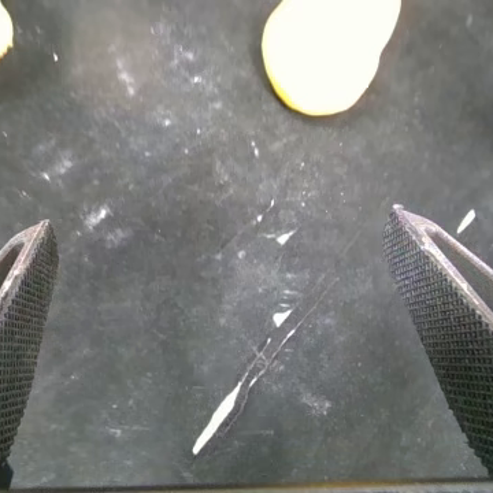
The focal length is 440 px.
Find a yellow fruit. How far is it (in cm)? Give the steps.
Location: (325, 34)
Endpoints: (263, 58), (378, 58)
Span in pixels = 378 - 263 = 115 px
Actual span ≈ 6.8 cm
Distance = focal length × actual span / span in pixels = 440 × 6.8 / 115 = 26.0 cm
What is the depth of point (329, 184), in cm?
27.5
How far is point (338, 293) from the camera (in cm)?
25.4
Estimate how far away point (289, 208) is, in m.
0.264
